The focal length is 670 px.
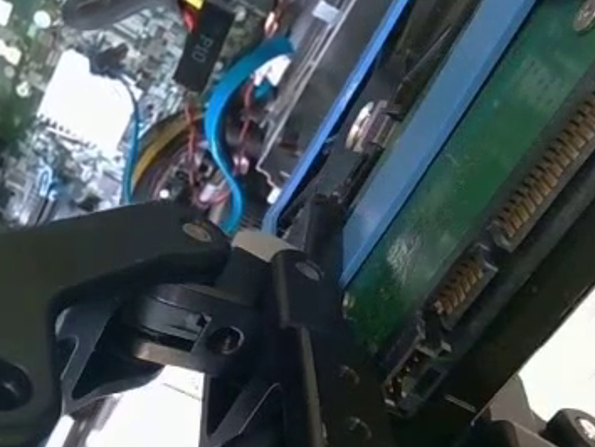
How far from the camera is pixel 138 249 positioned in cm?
9.9

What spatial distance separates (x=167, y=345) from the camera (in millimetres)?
105

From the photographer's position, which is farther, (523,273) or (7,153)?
(7,153)

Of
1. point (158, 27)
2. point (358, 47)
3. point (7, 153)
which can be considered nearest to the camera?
point (358, 47)

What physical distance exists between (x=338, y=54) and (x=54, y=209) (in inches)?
9.62

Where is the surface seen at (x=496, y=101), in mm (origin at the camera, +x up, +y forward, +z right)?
(20, 111, 33)

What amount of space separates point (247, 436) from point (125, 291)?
27 millimetres

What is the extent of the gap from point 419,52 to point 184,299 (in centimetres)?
8.8

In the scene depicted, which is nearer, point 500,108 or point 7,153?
point 500,108

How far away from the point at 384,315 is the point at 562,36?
53 mm

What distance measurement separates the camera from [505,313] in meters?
0.100

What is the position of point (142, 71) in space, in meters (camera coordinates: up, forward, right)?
(0.081, 0.375, -0.083)

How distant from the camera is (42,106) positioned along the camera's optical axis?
15.11 inches

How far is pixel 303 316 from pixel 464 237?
0.028 m

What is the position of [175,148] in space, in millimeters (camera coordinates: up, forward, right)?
(36, 338, -59)

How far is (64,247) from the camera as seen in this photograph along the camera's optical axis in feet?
0.303

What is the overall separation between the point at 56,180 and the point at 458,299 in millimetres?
345

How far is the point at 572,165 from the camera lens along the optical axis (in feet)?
0.299

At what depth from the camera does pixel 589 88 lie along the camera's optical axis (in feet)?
0.294

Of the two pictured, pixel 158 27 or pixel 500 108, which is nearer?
pixel 500 108

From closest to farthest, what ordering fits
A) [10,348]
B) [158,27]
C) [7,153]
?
[10,348], [158,27], [7,153]

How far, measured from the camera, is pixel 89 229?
98mm

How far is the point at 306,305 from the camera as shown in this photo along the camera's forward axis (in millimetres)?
103
